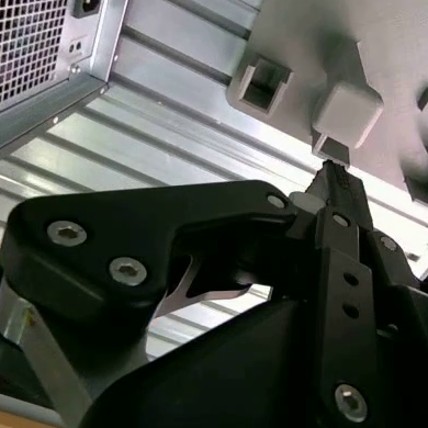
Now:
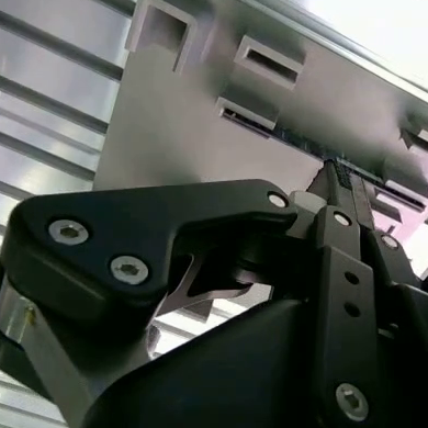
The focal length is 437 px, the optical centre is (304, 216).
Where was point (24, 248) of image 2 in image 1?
on the gripper
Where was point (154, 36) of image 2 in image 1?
out of view
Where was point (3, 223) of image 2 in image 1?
[150, 90]
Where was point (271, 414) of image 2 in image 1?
on the gripper
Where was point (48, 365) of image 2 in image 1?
on the gripper
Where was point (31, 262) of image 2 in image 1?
on the gripper
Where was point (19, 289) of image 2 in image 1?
on the gripper
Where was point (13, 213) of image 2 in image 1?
on the gripper
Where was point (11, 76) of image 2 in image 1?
out of view
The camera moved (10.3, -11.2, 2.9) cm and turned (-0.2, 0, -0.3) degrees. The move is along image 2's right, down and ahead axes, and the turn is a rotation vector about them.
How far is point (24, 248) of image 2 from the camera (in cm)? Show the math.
Same point in image 1: it moves with the camera, so can't triangulate
Depth ≈ 7.2 cm
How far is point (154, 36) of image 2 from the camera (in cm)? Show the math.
Same point in image 1: out of view, so can't triangulate
Depth ≈ 23.4 cm
